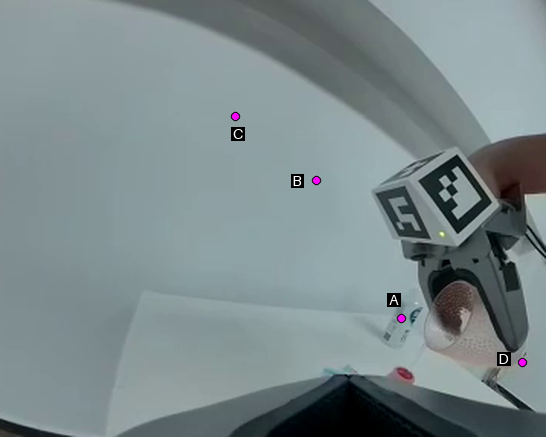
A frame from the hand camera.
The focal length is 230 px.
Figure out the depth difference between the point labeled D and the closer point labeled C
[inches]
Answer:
19.1 in
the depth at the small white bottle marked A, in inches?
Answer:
19.1 in
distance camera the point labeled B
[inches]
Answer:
23.4 in
